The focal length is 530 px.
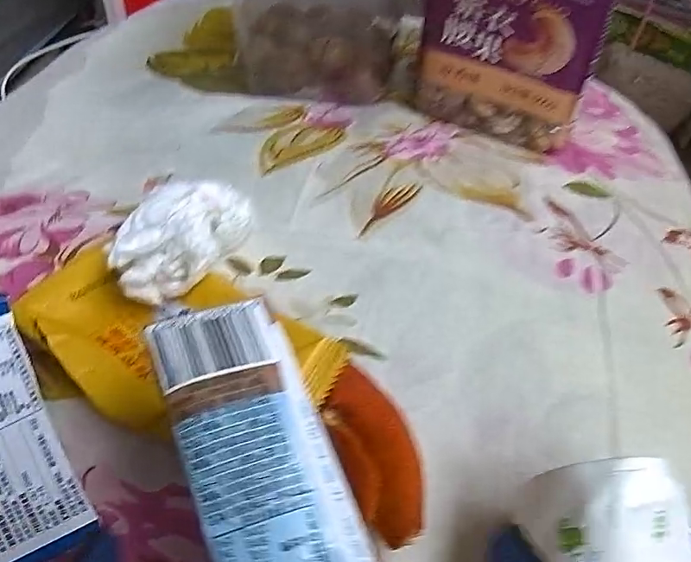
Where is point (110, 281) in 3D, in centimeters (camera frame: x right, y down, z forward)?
(-9.5, -0.3, 20.2)

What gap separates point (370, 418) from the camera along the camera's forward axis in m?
0.171

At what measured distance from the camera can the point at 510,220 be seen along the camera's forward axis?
0.249 metres

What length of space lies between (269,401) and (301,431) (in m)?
0.011

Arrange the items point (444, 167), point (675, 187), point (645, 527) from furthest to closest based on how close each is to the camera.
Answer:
point (675, 187) → point (444, 167) → point (645, 527)

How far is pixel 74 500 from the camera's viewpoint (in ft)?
0.476

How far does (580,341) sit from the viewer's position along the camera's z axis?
21.1 cm

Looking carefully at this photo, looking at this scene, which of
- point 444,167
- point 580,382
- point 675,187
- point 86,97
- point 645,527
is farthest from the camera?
point 86,97

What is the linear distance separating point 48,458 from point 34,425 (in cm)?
1.3

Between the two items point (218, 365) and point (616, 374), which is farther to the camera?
point (616, 374)

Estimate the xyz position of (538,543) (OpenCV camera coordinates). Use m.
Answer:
(0.054, 0.069, 0.126)

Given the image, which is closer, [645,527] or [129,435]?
[645,527]

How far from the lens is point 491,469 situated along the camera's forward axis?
6.88 inches

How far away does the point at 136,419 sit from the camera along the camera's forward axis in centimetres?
16.5

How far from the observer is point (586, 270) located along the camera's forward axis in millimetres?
235

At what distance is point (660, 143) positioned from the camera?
0.330 metres

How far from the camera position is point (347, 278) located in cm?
22.5

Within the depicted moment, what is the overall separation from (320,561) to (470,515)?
0.264 ft

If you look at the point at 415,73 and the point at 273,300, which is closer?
the point at 273,300

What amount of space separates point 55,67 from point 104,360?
311 mm

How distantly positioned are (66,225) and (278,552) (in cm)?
20.7

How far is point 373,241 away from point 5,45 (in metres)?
0.894

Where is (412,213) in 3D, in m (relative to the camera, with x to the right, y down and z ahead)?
(0.031, -0.032, 0.249)
